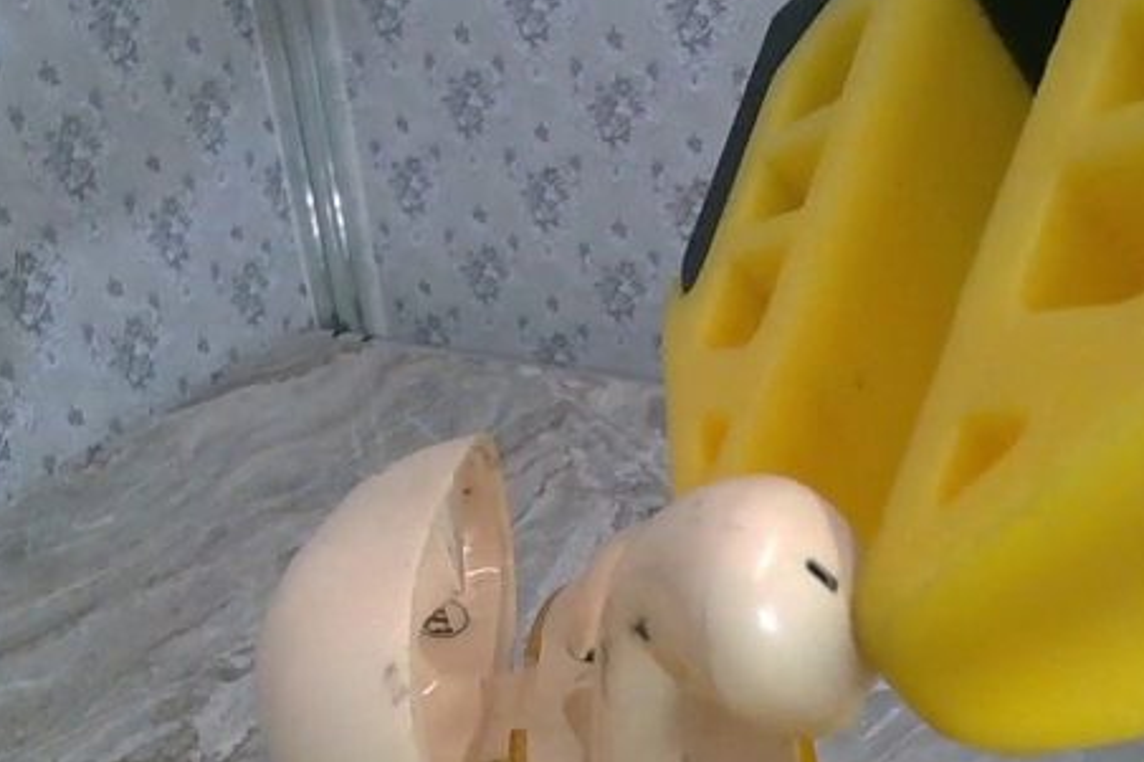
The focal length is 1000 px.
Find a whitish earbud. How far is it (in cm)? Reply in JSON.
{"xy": [727, 601], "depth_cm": 5.7}
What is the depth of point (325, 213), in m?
0.79
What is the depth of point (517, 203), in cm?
74.7
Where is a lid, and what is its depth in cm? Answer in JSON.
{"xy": [391, 624], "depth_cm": 6.6}
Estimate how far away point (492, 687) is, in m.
0.08
